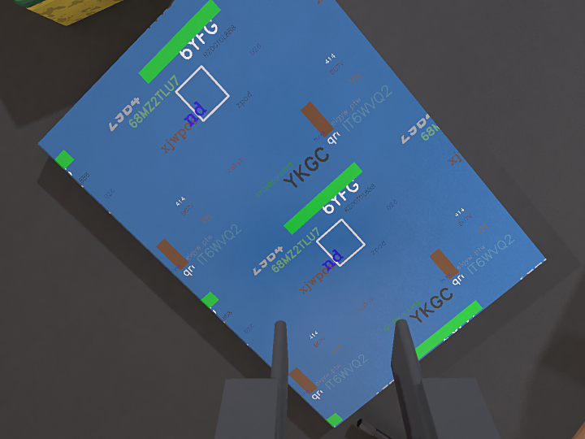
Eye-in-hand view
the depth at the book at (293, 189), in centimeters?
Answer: 19.3 centimeters.
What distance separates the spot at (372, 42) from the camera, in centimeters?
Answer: I'd estimate 19.4 centimeters.
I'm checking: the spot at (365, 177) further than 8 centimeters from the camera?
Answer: yes
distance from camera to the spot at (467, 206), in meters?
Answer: Around 0.196 meters.
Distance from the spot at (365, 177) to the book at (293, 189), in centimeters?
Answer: That's roughly 3.3 centimeters.
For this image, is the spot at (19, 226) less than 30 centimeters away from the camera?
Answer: yes
